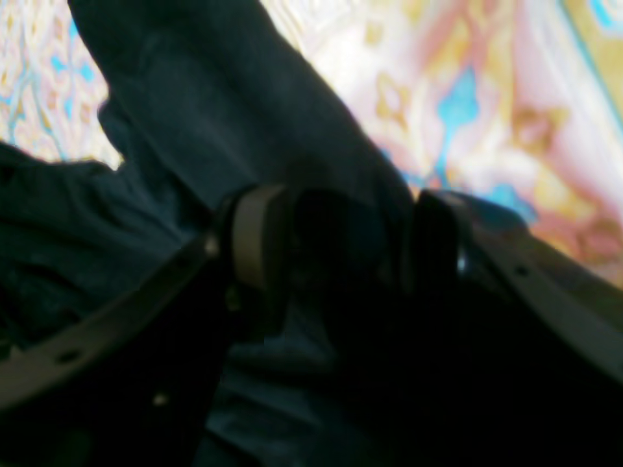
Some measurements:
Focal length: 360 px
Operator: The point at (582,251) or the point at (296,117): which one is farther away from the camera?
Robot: the point at (296,117)
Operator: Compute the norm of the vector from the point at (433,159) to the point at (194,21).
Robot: 4.3 in
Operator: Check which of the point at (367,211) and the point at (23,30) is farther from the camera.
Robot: the point at (23,30)
